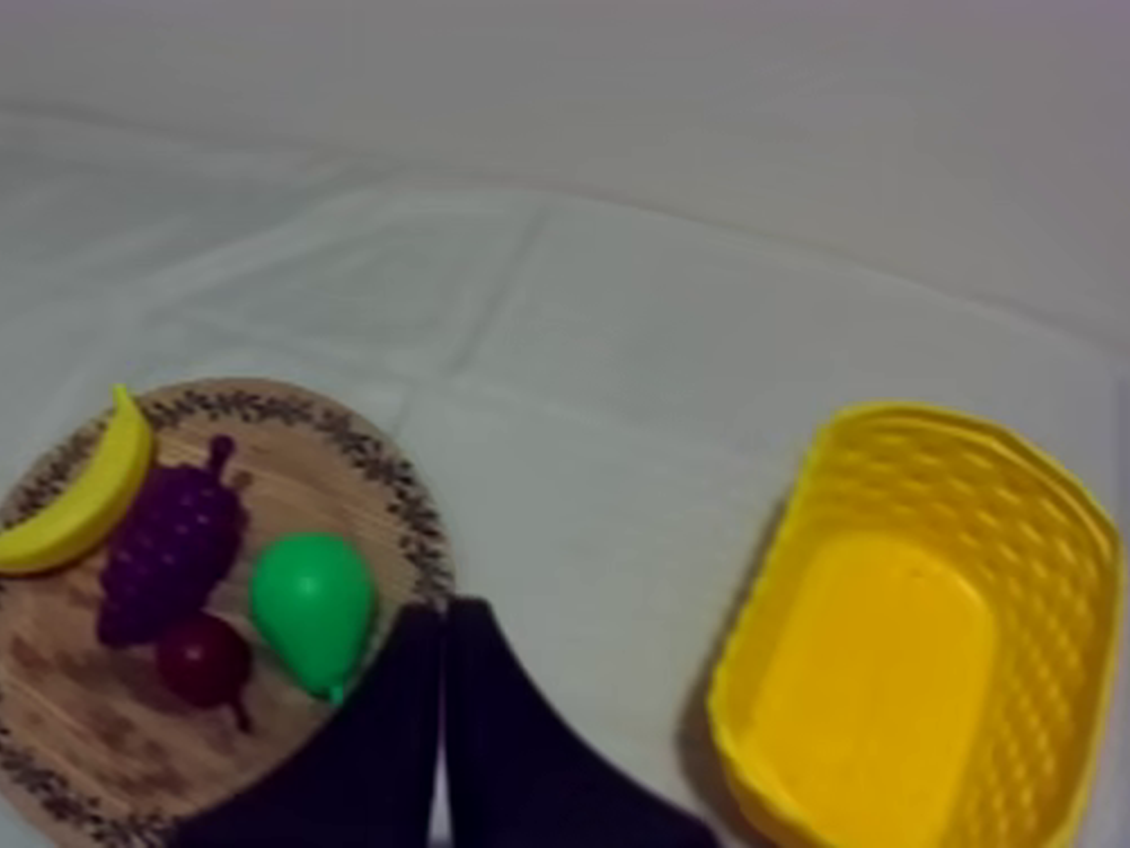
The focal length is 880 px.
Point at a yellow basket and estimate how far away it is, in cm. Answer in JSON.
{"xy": [1025, 508], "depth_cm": 40.0}
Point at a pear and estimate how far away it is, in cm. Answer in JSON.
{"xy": [310, 603], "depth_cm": 41.3}
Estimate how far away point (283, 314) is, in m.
0.59
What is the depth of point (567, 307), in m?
0.58
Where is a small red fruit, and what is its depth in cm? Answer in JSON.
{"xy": [201, 657], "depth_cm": 41.3}
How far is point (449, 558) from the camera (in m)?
0.47
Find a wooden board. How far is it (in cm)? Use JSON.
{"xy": [66, 691], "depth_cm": 44.6}
